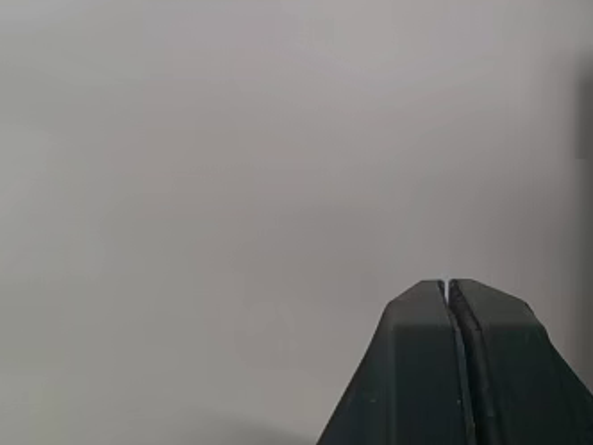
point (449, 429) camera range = 0.062 m
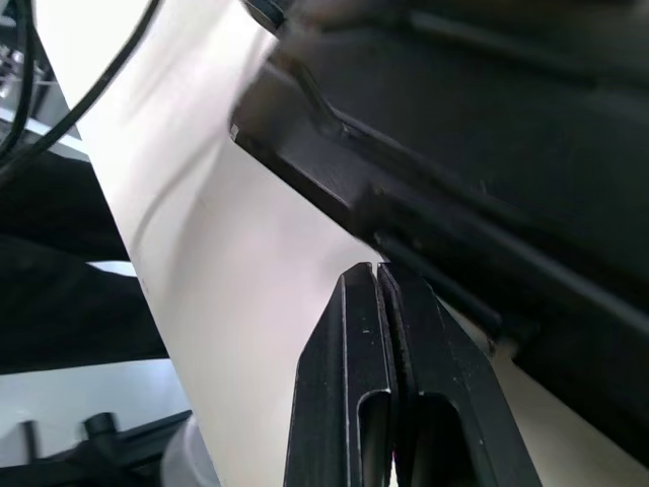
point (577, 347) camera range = 0.067 m
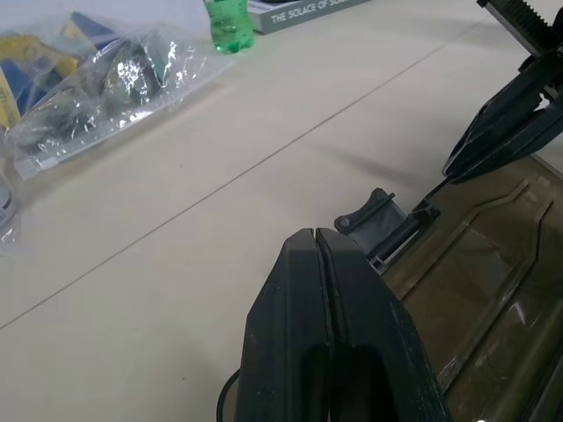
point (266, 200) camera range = 0.252 m
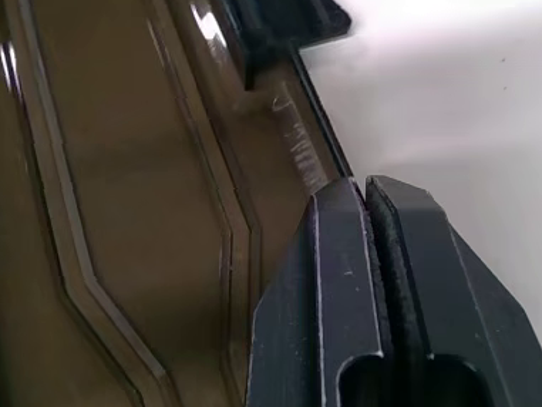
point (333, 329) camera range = 0.062 m
